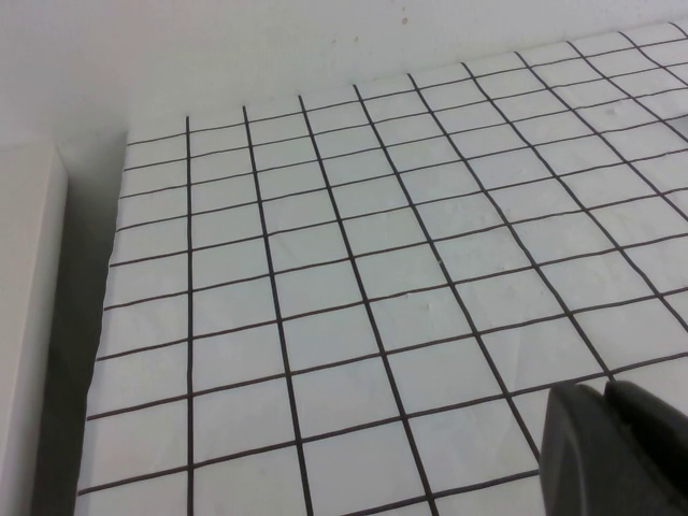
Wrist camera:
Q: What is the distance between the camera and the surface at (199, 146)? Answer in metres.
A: 0.516
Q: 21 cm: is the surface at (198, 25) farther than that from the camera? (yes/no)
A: Yes
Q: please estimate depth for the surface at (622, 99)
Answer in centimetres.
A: 49.6
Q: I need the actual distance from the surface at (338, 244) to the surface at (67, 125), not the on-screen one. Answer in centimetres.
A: 27.6
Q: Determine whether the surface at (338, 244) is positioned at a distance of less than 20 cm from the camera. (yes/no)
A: No
